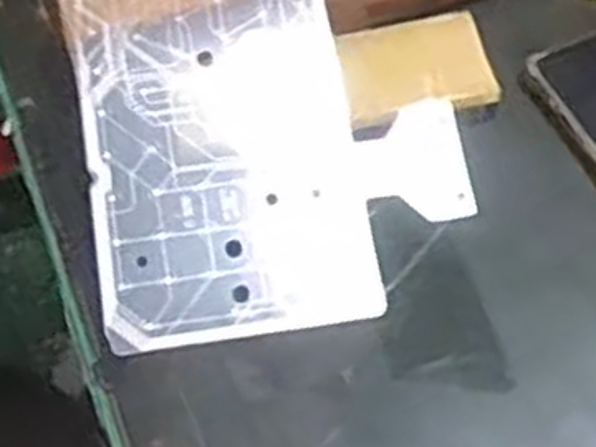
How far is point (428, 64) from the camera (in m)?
0.506
